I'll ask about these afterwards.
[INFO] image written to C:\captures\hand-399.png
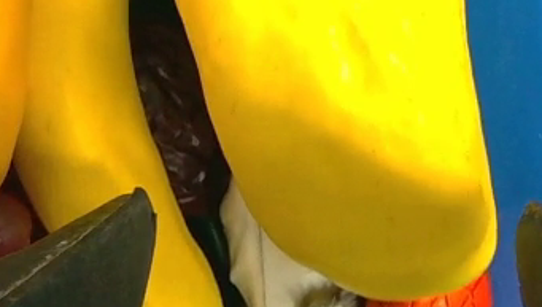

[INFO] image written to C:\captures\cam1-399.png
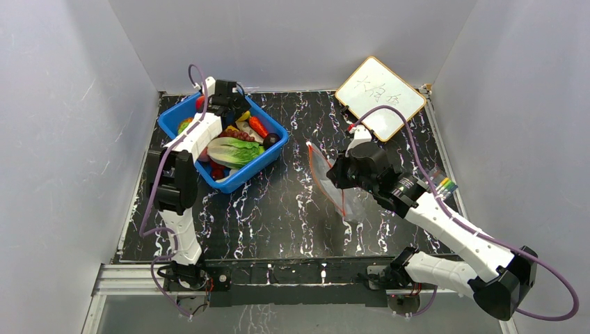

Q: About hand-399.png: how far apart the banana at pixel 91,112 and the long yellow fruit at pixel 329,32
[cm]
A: 6.6 centimeters
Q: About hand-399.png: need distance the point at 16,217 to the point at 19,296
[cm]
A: 8.4 centimeters
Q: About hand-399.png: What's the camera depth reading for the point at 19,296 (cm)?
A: 9.7 centimeters
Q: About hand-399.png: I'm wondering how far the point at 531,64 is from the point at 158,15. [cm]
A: 10.3 centimeters
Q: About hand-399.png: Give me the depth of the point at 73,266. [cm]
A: 11.3 centimeters
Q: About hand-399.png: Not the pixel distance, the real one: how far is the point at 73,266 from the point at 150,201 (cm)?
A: 4.8 centimeters
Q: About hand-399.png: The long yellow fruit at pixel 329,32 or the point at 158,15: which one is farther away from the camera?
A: the point at 158,15
